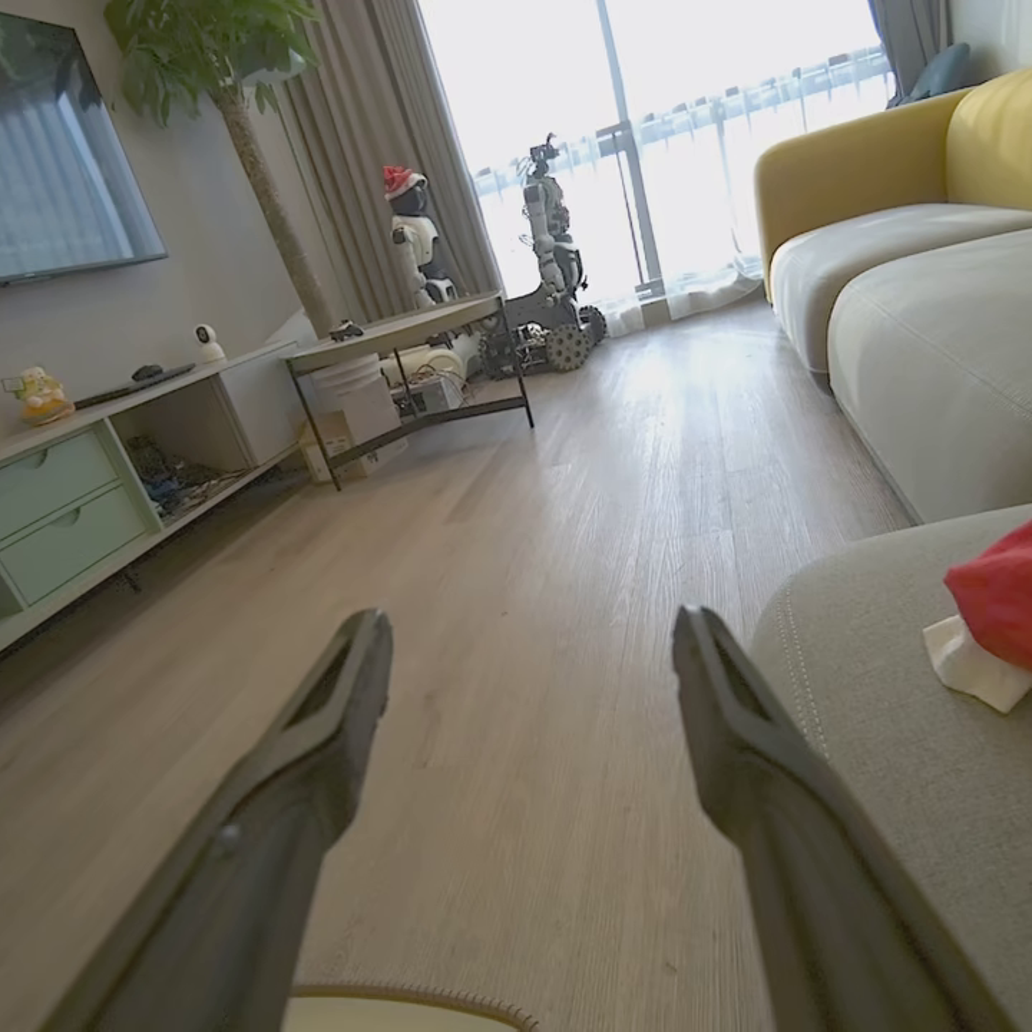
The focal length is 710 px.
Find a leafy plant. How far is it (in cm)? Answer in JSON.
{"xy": [199, 45], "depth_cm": 263.7}
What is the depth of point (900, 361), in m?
1.014
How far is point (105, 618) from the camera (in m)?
1.877
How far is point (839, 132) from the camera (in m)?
2.407
